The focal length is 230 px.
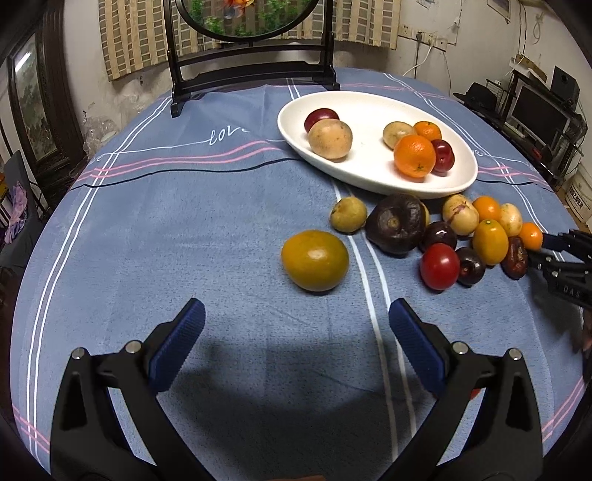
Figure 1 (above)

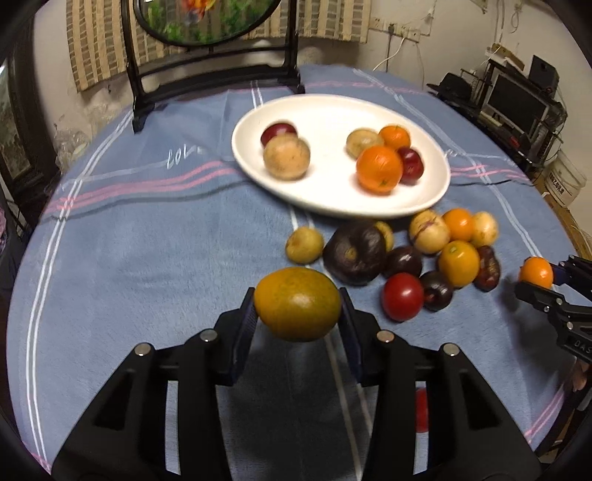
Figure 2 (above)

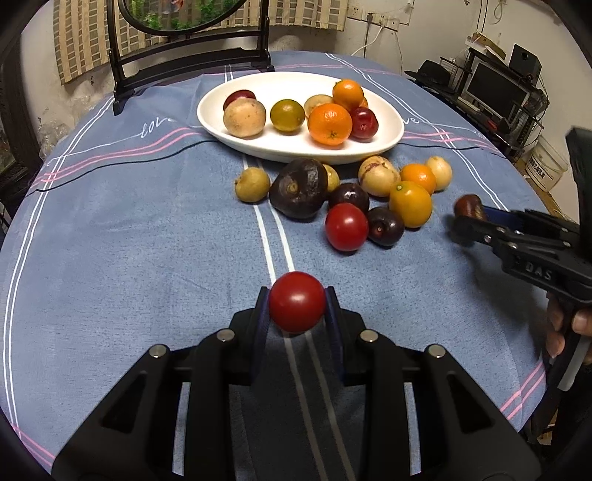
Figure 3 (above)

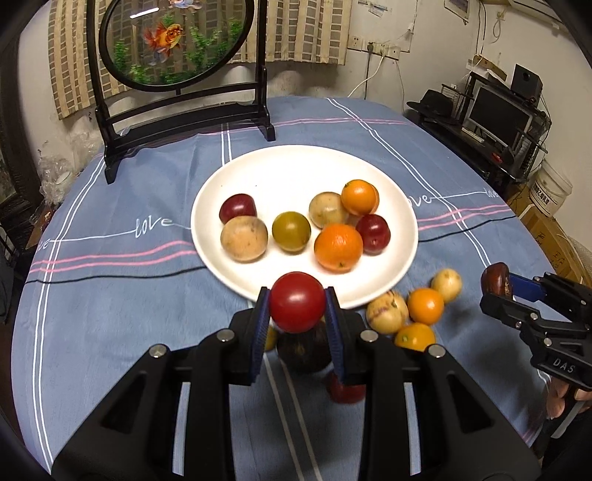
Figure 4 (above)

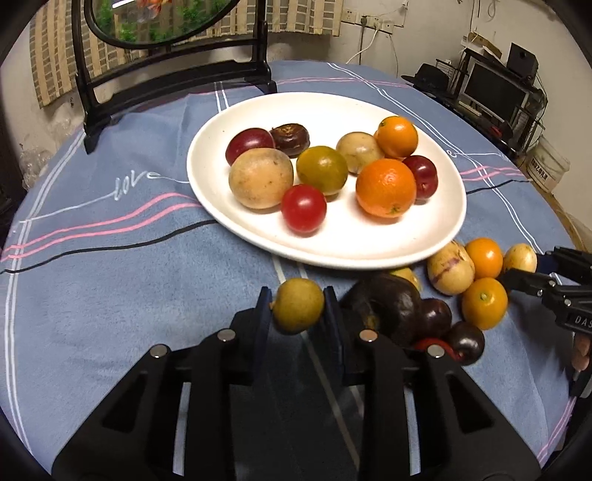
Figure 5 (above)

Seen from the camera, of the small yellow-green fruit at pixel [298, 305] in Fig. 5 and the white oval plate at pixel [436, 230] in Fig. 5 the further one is the white oval plate.
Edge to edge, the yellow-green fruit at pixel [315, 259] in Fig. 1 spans 3.8 cm.
